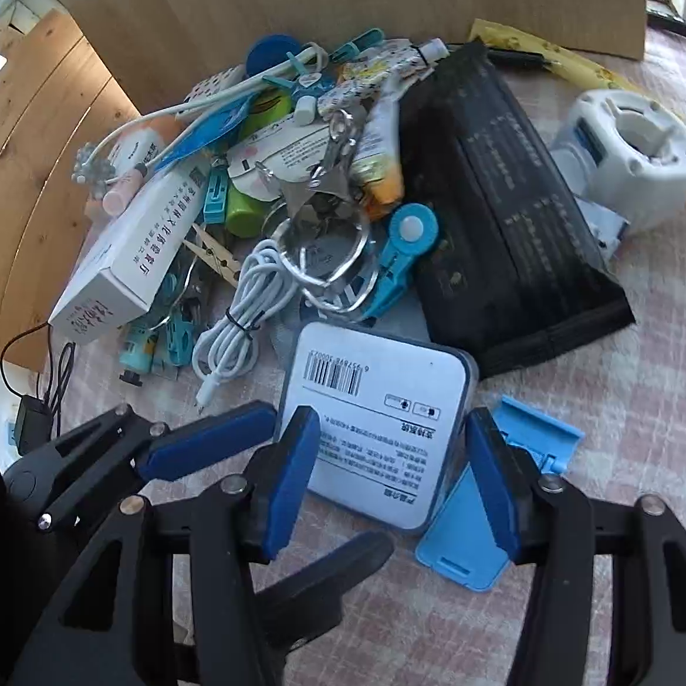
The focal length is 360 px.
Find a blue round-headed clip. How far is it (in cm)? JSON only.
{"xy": [404, 246], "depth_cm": 13.6}
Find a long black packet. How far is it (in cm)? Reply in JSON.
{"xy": [507, 212], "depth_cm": 11.2}
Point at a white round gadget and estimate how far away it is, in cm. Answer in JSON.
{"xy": [635, 164], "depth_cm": 9.1}
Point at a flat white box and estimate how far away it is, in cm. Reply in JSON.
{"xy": [378, 422], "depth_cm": 11.9}
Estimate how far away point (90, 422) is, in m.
0.11
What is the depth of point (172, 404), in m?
0.19
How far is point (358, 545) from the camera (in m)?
0.08
